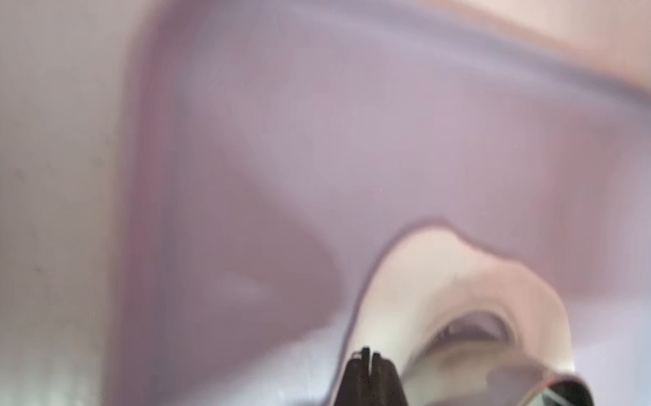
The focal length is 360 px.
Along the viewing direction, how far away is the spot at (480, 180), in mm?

around 129 mm

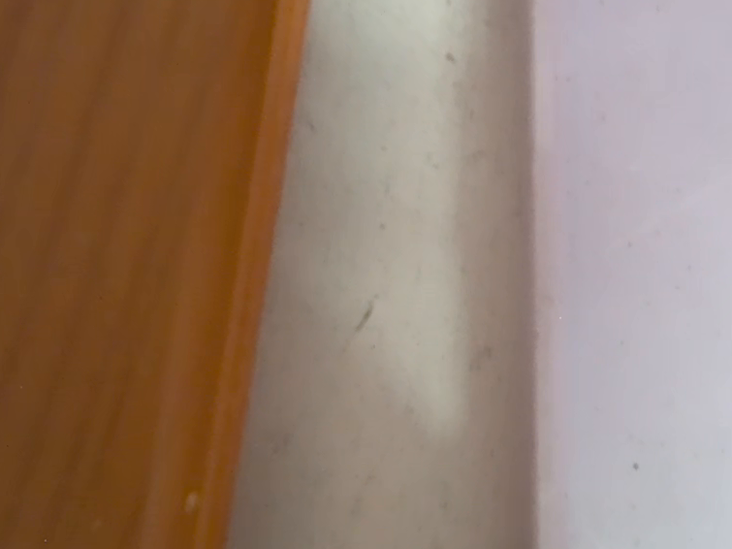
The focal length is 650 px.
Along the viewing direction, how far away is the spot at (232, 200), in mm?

around 86 mm

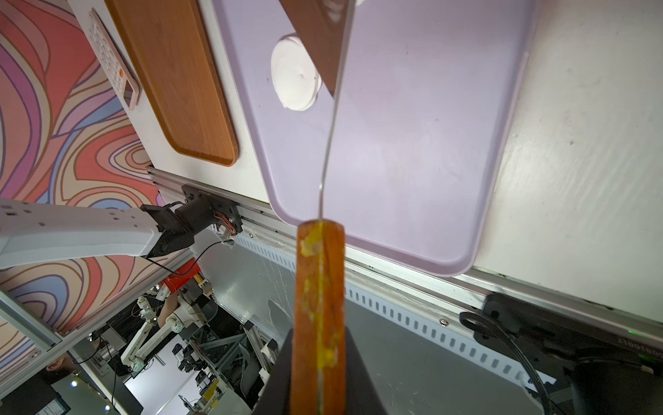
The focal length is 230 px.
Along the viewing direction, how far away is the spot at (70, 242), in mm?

around 292 mm

